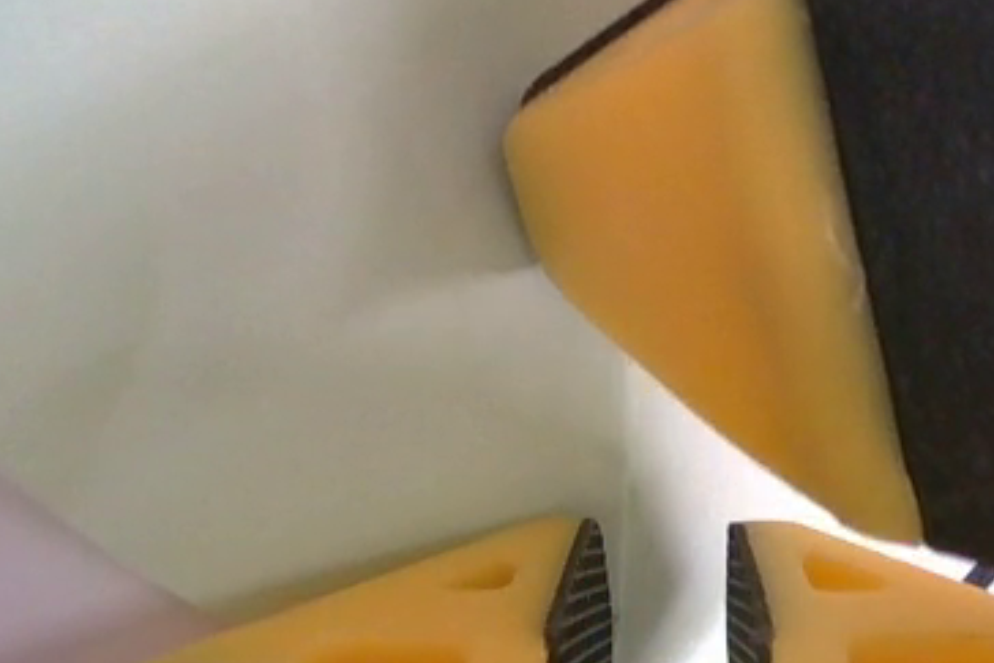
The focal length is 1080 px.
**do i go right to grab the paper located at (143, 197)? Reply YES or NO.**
NO

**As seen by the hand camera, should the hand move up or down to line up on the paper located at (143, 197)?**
up

